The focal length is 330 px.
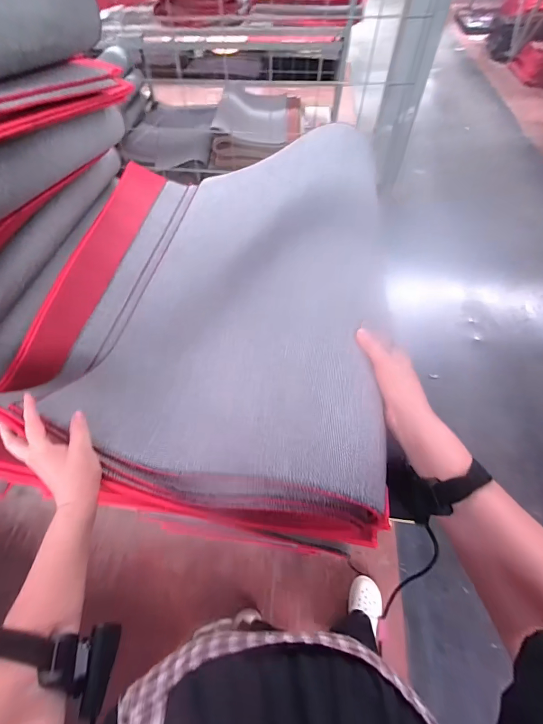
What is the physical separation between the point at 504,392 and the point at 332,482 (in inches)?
72.73

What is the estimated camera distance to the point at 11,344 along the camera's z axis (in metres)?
0.61

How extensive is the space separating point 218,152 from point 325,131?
2156 millimetres

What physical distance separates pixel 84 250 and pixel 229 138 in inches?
89.53

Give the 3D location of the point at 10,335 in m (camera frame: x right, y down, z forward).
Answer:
(-0.507, -0.053, 0.602)

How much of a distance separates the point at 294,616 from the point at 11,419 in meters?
1.21

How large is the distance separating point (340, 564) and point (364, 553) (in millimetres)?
97

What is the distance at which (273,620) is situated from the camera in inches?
47.35

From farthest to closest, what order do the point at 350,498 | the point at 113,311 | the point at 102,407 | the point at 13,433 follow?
the point at 113,311 → the point at 102,407 → the point at 13,433 → the point at 350,498

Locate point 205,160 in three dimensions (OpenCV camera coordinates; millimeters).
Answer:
(-517, -1574, 2430)

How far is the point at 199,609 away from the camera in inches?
47.60

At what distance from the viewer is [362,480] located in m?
0.33

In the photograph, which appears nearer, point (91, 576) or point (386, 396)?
point (386, 396)

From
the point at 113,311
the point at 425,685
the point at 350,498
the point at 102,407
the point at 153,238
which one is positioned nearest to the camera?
the point at 350,498

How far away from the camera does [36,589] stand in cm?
34.3

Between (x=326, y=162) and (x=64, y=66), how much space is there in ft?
1.72

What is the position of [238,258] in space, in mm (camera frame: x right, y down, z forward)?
(-63, -194, 594)

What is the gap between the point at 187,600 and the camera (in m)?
1.22

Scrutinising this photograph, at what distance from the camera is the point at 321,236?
52.9 centimetres

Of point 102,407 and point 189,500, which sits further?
point 102,407

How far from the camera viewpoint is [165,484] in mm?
428

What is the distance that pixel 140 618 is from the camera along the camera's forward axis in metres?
1.21
